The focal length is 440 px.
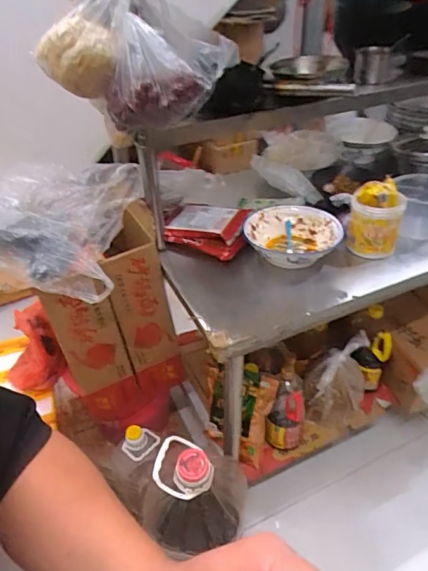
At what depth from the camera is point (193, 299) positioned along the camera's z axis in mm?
1005

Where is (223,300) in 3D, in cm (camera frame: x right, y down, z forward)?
(2.0, 3.3, 97.8)

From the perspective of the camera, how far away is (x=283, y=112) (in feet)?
3.414

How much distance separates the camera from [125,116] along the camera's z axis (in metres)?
0.781

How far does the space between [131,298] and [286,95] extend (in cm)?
58.9

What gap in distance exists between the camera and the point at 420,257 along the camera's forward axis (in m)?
1.052

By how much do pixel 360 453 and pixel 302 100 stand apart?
1.182 meters

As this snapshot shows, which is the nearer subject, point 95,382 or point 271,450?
point 95,382

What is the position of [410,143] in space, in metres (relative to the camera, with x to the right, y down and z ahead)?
(0.555, -0.401, 1.248)

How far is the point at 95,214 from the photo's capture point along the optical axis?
98.8 cm

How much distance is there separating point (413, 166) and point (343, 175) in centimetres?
19.0

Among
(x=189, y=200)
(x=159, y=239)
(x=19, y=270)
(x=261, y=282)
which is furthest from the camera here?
(x=189, y=200)

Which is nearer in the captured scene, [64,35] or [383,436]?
[64,35]

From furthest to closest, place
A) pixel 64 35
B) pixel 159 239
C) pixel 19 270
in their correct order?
pixel 159 239
pixel 19 270
pixel 64 35

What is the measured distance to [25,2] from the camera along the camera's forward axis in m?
0.692

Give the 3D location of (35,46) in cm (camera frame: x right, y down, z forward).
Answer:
(-28.7, -38.4, 71.0)

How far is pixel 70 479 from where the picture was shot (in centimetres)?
33.8

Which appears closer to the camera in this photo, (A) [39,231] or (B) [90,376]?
(A) [39,231]

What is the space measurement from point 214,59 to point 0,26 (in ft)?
1.210

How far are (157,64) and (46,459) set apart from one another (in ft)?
2.011

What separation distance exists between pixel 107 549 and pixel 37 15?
2.456 ft

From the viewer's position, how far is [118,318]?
1071 mm

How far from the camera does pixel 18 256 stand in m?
0.870
